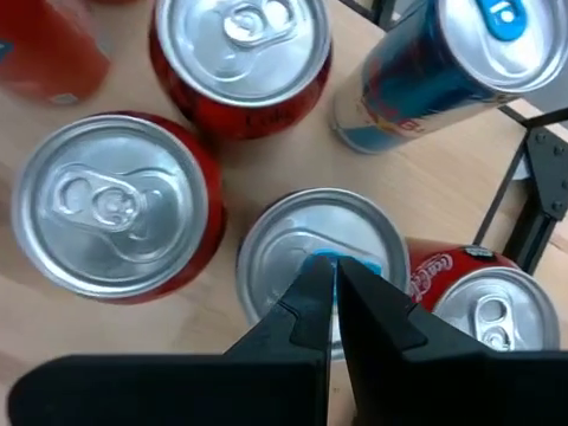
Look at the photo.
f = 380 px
- How far away does the point at (330, 148) sit from the point where this was shot? (in inches)
- 9.8 inches.
- Estimate, in the real 3D scene, the distance from the shelf among red cans at (117, 219) to the slim blue can at (305, 223). (in inches)
- 2.2 inches.
- farther from camera: the slim blue can at (305, 223) or the point at (53, 344)?
- The point at (53, 344).
- What is the distance between the camera and the point at (202, 259)? (in inches)
- 5.0 inches.
- Give the 3D distance separating the point at (53, 344) and the point at (32, 237). (in inches)
- 7.7 inches.
- Tell me how far into the scene the shelf among red cans at (117, 219) sits, measured from the camera. (in inches)
- 4.6 inches.
